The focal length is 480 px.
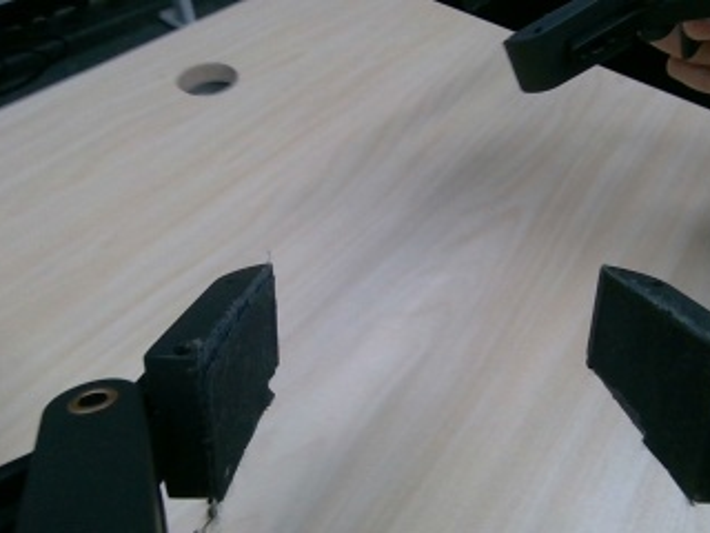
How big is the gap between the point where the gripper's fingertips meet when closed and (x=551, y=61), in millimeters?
108

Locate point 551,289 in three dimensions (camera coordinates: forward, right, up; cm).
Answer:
(28.1, 11.8, -1.4)

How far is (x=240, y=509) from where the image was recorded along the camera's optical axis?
0.710ft

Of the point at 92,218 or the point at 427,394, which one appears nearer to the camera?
the point at 427,394

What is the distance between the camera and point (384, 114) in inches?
15.19

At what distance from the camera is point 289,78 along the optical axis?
16.42 inches

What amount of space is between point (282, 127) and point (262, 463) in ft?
0.82

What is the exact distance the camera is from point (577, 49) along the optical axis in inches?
6.39

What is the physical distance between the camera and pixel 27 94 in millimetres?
1533

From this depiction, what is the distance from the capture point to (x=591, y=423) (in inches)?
9.19

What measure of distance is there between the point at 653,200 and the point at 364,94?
238 millimetres

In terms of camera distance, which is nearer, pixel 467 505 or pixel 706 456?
pixel 706 456

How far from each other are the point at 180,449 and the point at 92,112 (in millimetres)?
396

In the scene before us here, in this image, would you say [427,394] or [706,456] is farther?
[427,394]

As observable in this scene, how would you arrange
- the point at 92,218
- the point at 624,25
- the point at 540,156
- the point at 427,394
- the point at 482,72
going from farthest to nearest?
the point at 482,72 → the point at 540,156 → the point at 92,218 → the point at 427,394 → the point at 624,25

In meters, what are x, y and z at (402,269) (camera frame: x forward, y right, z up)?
(0.292, 0.030, -0.002)

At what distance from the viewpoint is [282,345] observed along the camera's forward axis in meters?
0.26

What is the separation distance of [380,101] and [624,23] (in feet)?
0.83

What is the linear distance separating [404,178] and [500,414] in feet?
0.57

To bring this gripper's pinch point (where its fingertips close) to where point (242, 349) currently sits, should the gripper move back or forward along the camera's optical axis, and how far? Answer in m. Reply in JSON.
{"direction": "back", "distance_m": 0.031}

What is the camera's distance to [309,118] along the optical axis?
15.08 inches

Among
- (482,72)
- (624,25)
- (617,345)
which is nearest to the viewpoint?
(617,345)

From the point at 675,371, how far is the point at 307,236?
0.25 m

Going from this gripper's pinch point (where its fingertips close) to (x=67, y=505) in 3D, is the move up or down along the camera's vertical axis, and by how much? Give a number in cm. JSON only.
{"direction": "down", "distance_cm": 1.7}

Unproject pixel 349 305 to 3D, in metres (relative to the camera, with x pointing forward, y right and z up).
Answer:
(0.278, -0.003, -0.022)

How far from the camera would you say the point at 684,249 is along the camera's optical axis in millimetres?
298

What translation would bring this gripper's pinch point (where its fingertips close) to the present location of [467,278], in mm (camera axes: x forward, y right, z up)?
(175, 49, 0)
